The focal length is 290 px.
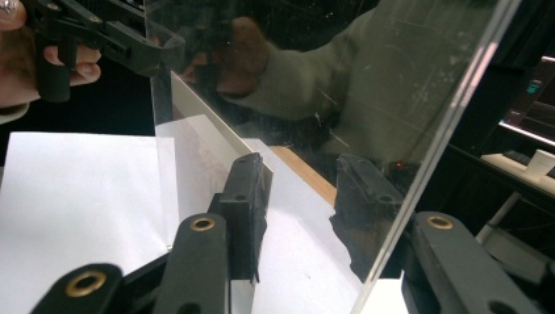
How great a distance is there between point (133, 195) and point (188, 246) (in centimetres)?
41.2

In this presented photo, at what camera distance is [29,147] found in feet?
1.432

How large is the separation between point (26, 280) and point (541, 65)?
6.109 ft

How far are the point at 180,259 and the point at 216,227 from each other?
0.012m

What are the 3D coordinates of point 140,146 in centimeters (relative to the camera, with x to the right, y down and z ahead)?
(-26.3, -2.0, 54.4)

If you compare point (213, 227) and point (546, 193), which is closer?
point (213, 227)

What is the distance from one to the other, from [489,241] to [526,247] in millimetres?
140

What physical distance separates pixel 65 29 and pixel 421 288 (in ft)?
0.799

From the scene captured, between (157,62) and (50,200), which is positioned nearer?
(157,62)

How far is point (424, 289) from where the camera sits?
6.9cm

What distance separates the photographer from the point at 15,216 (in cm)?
32.7

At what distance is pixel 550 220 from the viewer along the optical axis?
1.458 meters

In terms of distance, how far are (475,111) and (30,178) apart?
1829 mm

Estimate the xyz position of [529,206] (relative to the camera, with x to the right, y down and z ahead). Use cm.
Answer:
(130.5, 25.9, 147.2)

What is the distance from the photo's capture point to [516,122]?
4.537 ft

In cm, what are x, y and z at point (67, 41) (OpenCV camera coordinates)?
(-15.1, -8.3, 20.3)

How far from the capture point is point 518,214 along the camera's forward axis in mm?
1469

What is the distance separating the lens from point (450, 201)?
168.7 centimetres

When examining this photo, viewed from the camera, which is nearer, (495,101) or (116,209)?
(116,209)

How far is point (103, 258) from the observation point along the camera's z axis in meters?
0.316

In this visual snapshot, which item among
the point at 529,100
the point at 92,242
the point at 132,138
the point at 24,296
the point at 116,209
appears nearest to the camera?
the point at 24,296

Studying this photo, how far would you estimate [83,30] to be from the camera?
19.0 cm

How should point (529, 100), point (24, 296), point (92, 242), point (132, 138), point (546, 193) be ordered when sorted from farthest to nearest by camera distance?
point (529, 100) → point (546, 193) → point (132, 138) → point (92, 242) → point (24, 296)
